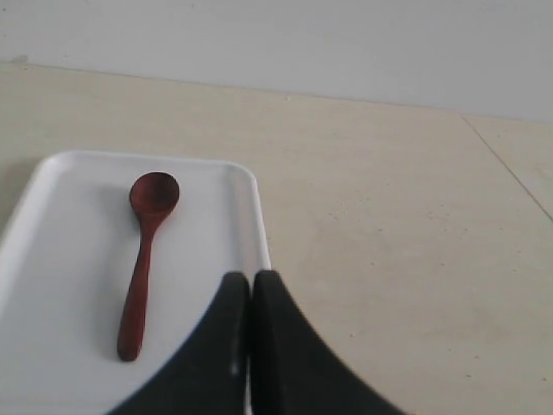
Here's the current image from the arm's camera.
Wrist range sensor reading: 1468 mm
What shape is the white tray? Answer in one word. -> Rectangular
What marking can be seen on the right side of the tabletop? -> A thin, dark straight line runs diagonally across the right side of the tabletop.
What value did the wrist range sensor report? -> 1468 mm
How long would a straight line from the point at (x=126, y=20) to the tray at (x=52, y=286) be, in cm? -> 37.2 cm or so.
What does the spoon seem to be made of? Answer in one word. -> Wood
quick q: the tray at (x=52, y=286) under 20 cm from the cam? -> No.
